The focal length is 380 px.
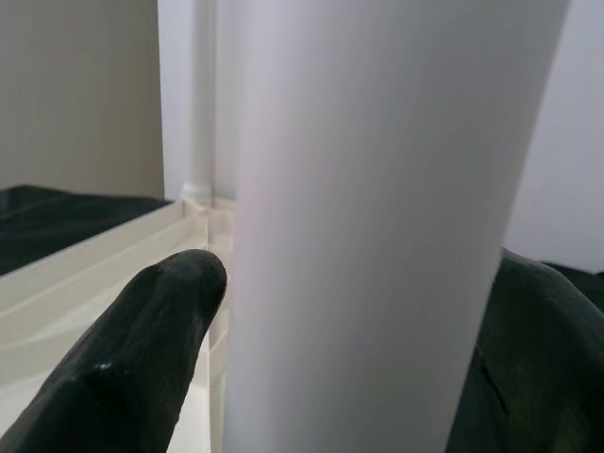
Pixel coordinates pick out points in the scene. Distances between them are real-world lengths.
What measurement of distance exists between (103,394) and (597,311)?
82 millimetres

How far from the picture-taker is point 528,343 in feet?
0.223

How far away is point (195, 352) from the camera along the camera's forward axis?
7.6 centimetres

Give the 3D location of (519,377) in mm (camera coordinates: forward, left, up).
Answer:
(68, -39, -28)

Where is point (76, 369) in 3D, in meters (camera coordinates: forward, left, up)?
(0.058, 0.034, -0.023)

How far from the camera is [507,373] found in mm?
71

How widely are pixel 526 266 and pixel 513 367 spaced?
1.9 centimetres

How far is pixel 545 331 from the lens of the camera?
65 mm

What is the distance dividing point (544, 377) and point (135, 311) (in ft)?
0.230

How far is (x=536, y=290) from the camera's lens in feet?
0.225

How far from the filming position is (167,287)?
0.236 feet

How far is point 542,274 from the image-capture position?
0.072 metres

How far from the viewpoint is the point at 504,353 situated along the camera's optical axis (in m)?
0.072

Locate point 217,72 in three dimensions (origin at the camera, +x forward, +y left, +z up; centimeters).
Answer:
(56.4, 12.5, 21.9)

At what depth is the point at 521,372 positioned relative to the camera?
2.68 inches
